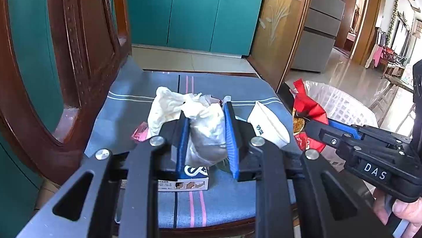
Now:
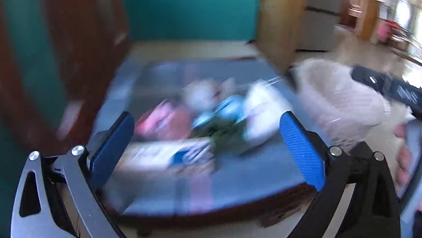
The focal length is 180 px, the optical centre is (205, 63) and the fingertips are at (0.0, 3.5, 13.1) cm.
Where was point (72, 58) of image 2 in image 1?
[76, 56]
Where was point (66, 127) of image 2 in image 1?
[64, 129]
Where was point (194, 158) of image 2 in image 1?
[195, 171]
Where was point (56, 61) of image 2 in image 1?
[55, 56]
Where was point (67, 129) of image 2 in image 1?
[65, 132]
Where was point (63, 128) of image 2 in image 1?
[61, 130]
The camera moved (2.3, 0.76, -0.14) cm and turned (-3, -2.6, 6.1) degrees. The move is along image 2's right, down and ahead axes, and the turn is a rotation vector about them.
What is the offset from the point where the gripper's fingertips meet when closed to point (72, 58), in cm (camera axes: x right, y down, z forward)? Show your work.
In image 1: (76, 56)
Lens distortion: too large to triangulate
Depth by eye ≈ 18.9 cm
Right of the camera ≈ -17.6 cm
Down from the camera ≈ -0.7 cm
From the fingertips = (right, down, depth) - fingertips = (-17.6, -0.7, 18.9) - (0.0, 3.5, 13.1) = (-17.6, -4.2, 5.8) cm
Between the fingers? no
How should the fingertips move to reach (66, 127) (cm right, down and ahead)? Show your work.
In image 1: (64, 129)
Lens distortion: too large to triangulate
Depth by eye ≈ 15.4 cm
Right of the camera ≈ -16.4 cm
Down from the camera ≈ 7.5 cm
From the fingertips = (right, down, depth) - fingertips = (-16.4, 7.5, 15.4) - (0.0, 3.5, 13.1) = (-16.4, 4.0, 2.3) cm
Between the fingers? no
